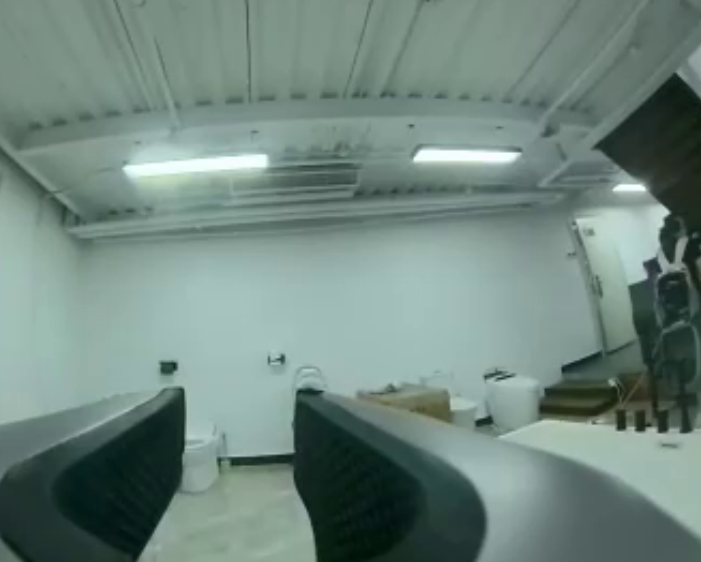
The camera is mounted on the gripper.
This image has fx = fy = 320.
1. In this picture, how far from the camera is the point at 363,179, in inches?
~141.9 in.
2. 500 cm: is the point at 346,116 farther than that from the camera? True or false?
False.
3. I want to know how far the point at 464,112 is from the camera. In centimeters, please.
~257.8 cm.
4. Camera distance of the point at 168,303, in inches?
~125.1 in.
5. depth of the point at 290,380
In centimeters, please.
~340.1 cm.
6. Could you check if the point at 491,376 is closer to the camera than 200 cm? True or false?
False.
